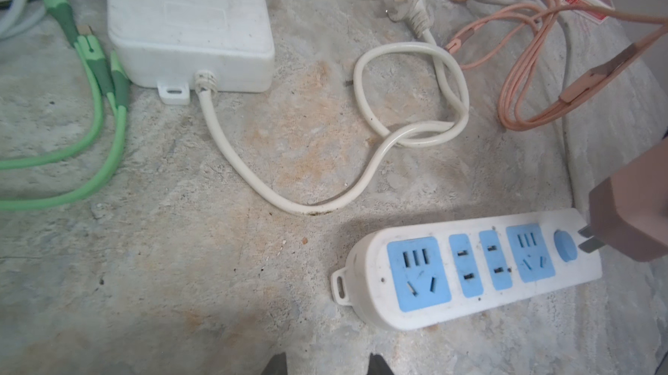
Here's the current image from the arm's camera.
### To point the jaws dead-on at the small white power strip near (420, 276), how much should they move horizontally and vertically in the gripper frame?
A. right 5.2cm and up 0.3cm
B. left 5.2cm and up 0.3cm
A.

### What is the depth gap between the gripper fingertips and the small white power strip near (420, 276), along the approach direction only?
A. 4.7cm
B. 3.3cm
A.

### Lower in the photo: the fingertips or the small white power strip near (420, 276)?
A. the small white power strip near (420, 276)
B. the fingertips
B.

